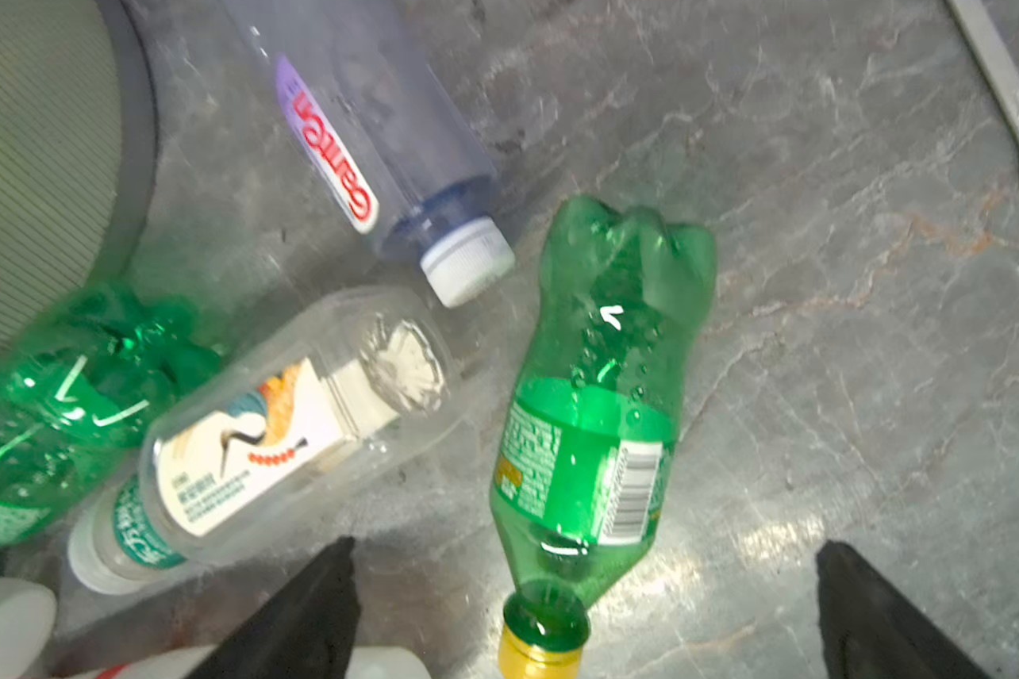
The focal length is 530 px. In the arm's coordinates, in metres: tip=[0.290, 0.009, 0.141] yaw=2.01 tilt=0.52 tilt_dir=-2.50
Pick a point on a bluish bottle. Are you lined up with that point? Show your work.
Bluish bottle: pixel (333, 59)
Where the gripper would land: (624, 458)
Error right in the image ≈ -0.103 m
Error up in the image ≈ 0.125 m
Image right, in the arm's axes = (cos(yaw), sin(yaw)) = (cos(2.01), sin(2.01)) = (-0.425, 0.905)
Image up, in the arm's axes = (-sin(yaw), cos(yaw)) = (-0.905, -0.425)
Move = error right × image right + error up × image up = -0.103 × (-0.425, 0.905) + 0.125 × (-0.905, -0.425) = (-0.069, -0.146) m
New position = tip + move = (0.290, 0.009) + (-0.069, -0.146) = (0.221, -0.137) m
Length of the move = √((-0.069)² + (-0.146)²) = 0.161 m
Lined up (within 0.02 m)? 0.161 ≥ 0.02, so no
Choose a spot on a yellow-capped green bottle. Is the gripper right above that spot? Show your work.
Yellow-capped green bottle: pixel (596, 419)
Where the gripper would land: (624, 458)
Error right in the image ≈ -0.009 m
Error up in the image ≈ 0.012 m
Image right, in the arm's axes = (cos(yaw), sin(yaw)) = (cos(2.01), sin(2.01)) = (-0.425, 0.905)
Image up, in the arm's axes = (-sin(yaw), cos(yaw)) = (-0.905, -0.425)
Move = error right × image right + error up × image up = -0.009 × (-0.425, 0.905) + 0.012 × (-0.905, -0.425) = (-0.007, -0.013) m
New position = tip + move = (0.290, 0.009) + (-0.007, -0.013) = (0.283, -0.004) m
Length of the move = √((-0.007)² + (-0.013)²) = 0.015 m
Lined up (within 0.02 m)? 0.015 < 0.02, so yes
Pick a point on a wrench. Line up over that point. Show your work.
Wrench: pixel (980, 32)
Where the gripper would land: (624, 458)
Error right in the image ≈ 0.137 m
Error up in the image ≈ 0.147 m
Image right, in the arm's axes = (cos(yaw), sin(yaw)) = (cos(2.01), sin(2.01)) = (-0.425, 0.905)
Image up, in the arm's axes = (-sin(yaw), cos(yaw)) = (-0.905, -0.425)
Move = error right × image right + error up × image up = 0.137 × (-0.425, 0.905) + 0.147 × (-0.905, -0.425) = (-0.191, 0.062) m
New position = tip + move = (0.290, 0.009) + (-0.191, 0.062) = (0.099, 0.071) m
Length of the move = √((-0.191)² + 0.062²) = 0.201 m
Lined up already (within 0.02 m)? 0.201 ≥ 0.02, so no
